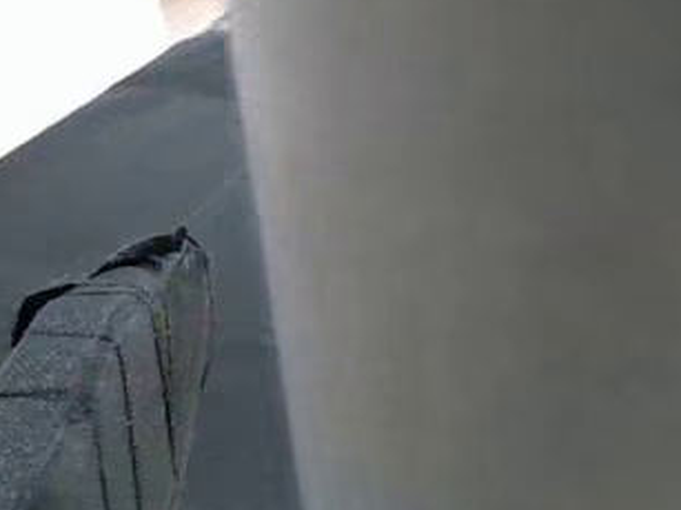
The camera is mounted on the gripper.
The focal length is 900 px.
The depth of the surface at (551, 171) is 3.9 centimeters.
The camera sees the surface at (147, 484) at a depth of 8.3 centimeters.
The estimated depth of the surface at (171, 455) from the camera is 8.9 centimeters.
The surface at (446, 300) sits 4.5 centimeters from the camera.
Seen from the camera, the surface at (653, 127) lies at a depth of 3.7 centimeters.
